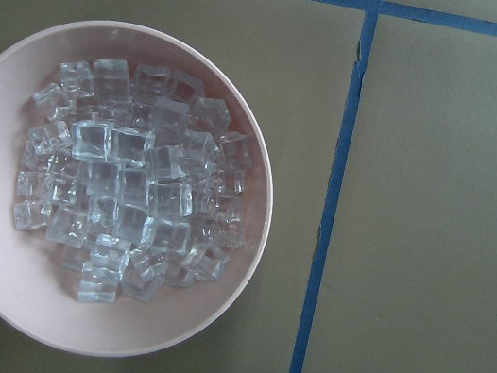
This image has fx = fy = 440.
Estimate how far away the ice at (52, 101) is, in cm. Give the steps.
Real size ≈ 2.3 cm
Edge pixels: (42, 90), (66, 115)
Apparent size = √((66 - 42)² + (115 - 90)²) = 35 px
Depth = focal length · real size / apparent size = 440 · 2.3 / 35 = 28.9 cm
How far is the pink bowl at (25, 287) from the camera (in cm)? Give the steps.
Real size ≈ 19.9 cm
Edge pixels: (127, 23), (127, 355)
Apparent size = 355 - 23 = 332 px
Depth = focal length · real size / apparent size = 440 · 19.9 / 332 = 26.4 cm
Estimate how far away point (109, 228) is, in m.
0.304
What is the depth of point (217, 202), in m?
0.308
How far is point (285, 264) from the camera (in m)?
0.355
